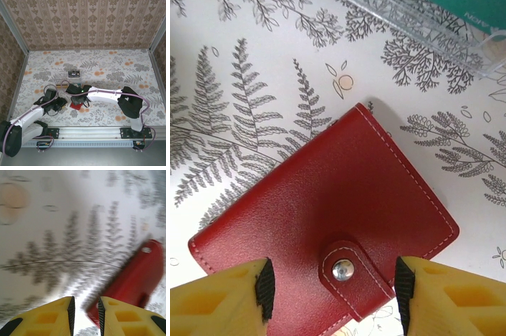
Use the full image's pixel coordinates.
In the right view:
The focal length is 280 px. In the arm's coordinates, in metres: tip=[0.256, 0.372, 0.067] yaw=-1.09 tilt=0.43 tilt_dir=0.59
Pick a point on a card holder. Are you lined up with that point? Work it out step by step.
Card holder: at (315, 208)
Spot straight below the gripper: (338, 244)
Gap right in the image ≈ -0.010 m
Gap up in the image ≈ 0.015 m
Image right, in the arm's axes = (cos(yaw), sin(yaw)) = (cos(-1.09), sin(-1.09)) = (0.462, -0.887)
Image up, in the arm's axes = (-sin(yaw), cos(yaw)) = (0.887, 0.462)
Move = gap right · image right + gap up · image up = -0.010 · (0.462, -0.887) + 0.015 · (0.887, 0.462) = (0.009, 0.016) m
New position = tip + move = (0.256, 0.372) + (0.009, 0.016) = (0.265, 0.388) m
Distance to move = √(0.009² + 0.016²) = 0.018 m
Lined up (within 0.02 m)? 0.018 < 0.02, so yes
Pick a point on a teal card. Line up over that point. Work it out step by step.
Teal card: at (487, 3)
Spot straight below the gripper: (338, 244)
Gap right in the image ≈ 0.066 m
Gap up in the image ≈ 0.102 m
Image right, in the arm's axes = (cos(yaw), sin(yaw)) = (cos(-1.09), sin(-1.09)) = (0.462, -0.887)
Image up, in the arm's axes = (-sin(yaw), cos(yaw)) = (0.887, 0.462)
Move = gap right · image right + gap up · image up = 0.066 · (0.462, -0.887) + 0.102 · (0.887, 0.462) = (0.121, -0.011) m
New position = tip + move = (0.256, 0.372) + (0.121, -0.011) = (0.377, 0.361) m
Distance to move = √(0.121² + (-0.011)²) = 0.121 m
Lined up before the move (within 0.02 m)? 0.121 ≥ 0.02, so no
